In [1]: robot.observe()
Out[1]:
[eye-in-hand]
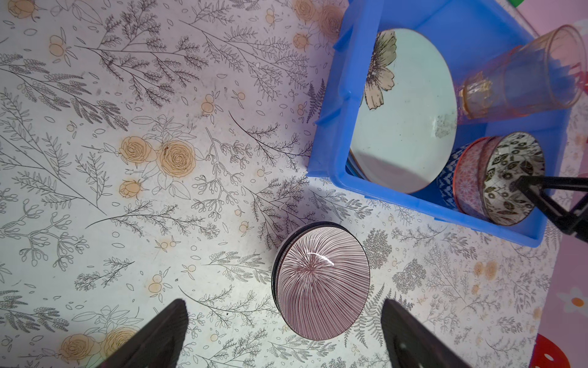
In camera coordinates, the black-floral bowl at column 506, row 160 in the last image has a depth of 24.9 cm.
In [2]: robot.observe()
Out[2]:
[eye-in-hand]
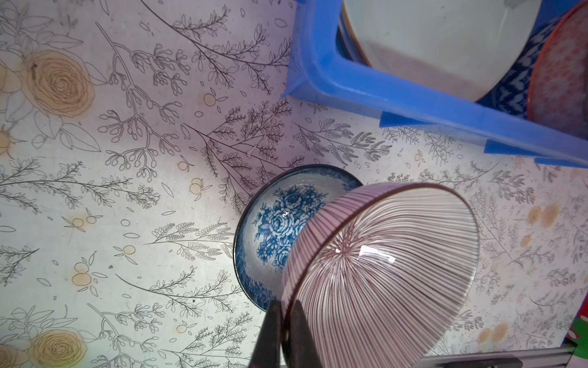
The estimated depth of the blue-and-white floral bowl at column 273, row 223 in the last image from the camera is 19.2 cm.
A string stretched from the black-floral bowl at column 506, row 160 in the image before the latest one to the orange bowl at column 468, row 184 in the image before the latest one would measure 4.4 cm.
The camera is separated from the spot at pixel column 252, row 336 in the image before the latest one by 27.6 cm.
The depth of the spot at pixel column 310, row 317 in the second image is 13.5 cm.
